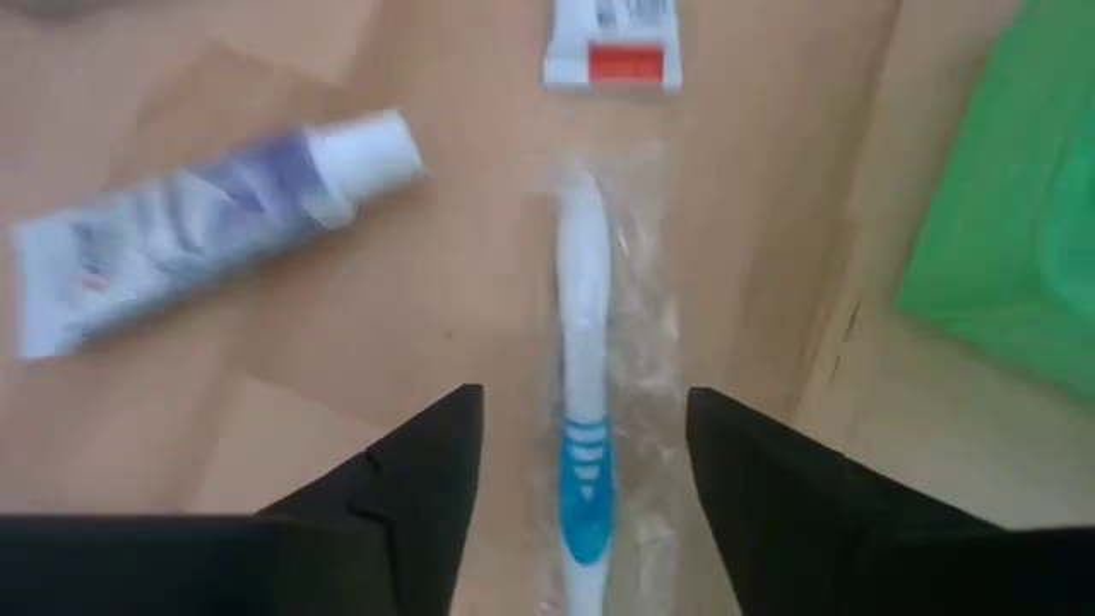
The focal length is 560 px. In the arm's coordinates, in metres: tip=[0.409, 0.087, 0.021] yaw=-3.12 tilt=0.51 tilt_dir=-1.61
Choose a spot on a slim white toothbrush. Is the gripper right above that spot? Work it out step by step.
Slim white toothbrush: at (580, 361)
Going straight down, the gripper lands at: (584, 402)
Error right in the image ≈ -0.001 m
Error up in the image ≈ 0.010 m
Image right, in the arm's axes = (cos(yaw), sin(yaw)) = (cos(-3.12), sin(-3.12)) = (-1.000, -0.022)
Image up, in the arm's axes = (-sin(yaw), cos(yaw)) = (0.022, -1.000)
Move = error right * image right + error up * image up = -0.001 * (-1.000, -0.022) + 0.010 * (0.022, -1.000) = (0.001, -0.010) m
Goal = tip + move = (0.409, 0.087) + (0.001, -0.010) = (0.410, 0.077) m
Distance to move = sqrt(0.001^2 + (-0.010)^2) = 0.010 m
Lined up (within 0.02 m)? 0.010 < 0.02, so yes
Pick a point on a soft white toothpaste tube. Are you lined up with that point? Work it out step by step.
Soft white toothpaste tube: at (207, 213)
Going straight down, the gripper lands at: (584, 402)
Error right in the image ≈ -0.085 m
Error up in the image ≈ 0.041 m
Image right, in the arm's axes = (cos(yaw), sin(yaw)) = (cos(-3.12), sin(-3.12)) = (-1.000, -0.022)
Image up, in the arm's axes = (-sin(yaw), cos(yaw)) = (0.022, -1.000)
Move = error right * image right + error up * image up = -0.085 * (-1.000, -0.022) + 0.041 * (0.022, -1.000) = (0.086, -0.039) m
Goal = tip + move = (0.409, 0.087) + (0.086, -0.039) = (0.495, 0.048) m
Distance to move = sqrt(0.086^2 + (-0.039)^2) = 0.094 m
Lined up (within 0.02 m)? 0.094 >= 0.02, so no
